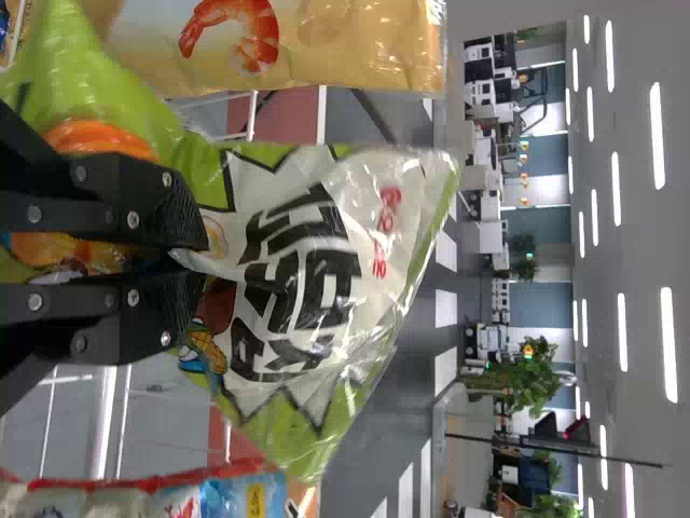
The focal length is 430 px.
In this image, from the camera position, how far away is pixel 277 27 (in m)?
0.194

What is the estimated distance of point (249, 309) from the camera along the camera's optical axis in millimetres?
145

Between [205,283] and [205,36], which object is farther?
[205,36]

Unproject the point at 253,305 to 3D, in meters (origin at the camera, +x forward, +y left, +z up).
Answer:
(0.145, 0.033, -0.017)

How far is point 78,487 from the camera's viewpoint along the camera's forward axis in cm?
17.3

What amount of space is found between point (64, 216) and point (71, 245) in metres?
0.029

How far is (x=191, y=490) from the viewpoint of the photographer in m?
0.183

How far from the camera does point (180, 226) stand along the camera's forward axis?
0.448 ft

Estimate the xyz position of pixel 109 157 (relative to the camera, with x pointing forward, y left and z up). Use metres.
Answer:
(0.112, 0.064, 0.027)

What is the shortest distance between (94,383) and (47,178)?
0.212 meters

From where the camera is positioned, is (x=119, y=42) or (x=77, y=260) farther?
(x=119, y=42)

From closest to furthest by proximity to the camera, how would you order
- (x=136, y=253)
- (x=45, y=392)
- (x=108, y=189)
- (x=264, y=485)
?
(x=108, y=189)
(x=136, y=253)
(x=264, y=485)
(x=45, y=392)

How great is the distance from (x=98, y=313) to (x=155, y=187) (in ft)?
0.133

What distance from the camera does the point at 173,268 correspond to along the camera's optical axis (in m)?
0.142

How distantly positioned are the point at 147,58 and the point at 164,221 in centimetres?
12.6

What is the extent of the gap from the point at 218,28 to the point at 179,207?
110mm

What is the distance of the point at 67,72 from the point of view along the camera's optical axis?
0.424 ft

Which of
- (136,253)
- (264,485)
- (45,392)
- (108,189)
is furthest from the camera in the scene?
(45,392)

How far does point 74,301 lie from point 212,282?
0.169 ft

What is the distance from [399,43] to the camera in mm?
192

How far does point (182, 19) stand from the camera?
19.9 cm

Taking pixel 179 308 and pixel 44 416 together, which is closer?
pixel 179 308

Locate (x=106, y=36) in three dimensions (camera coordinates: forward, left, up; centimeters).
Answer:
(20.9, 12.1, 11.0)
